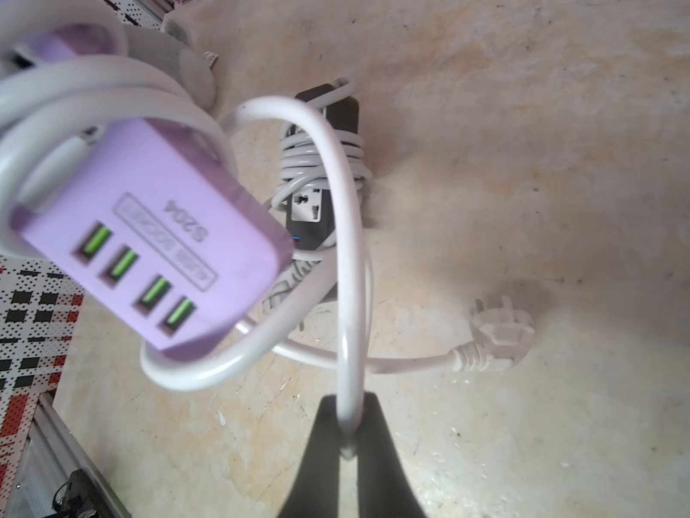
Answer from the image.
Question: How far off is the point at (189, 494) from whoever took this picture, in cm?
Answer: 31.5 centimeters.

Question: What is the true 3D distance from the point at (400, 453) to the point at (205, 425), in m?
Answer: 0.222 meters.

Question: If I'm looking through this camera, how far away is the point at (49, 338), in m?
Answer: 0.545 meters.

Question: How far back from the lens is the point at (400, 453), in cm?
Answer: 21.4 centimeters.

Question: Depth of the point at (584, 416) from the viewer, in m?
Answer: 0.167 meters.

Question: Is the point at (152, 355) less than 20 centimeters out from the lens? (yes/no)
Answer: Yes.

